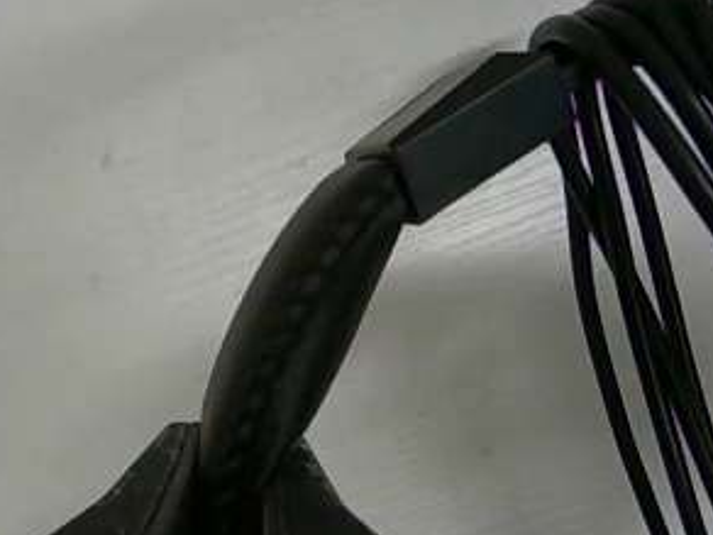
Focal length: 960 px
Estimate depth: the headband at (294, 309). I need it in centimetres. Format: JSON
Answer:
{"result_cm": 11.4}
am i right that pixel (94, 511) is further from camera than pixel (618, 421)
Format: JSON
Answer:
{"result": false}
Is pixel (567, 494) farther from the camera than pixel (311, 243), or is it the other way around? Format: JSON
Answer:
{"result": "pixel (567, 494)"}
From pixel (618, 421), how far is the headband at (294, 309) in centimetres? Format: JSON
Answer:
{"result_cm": 17.2}
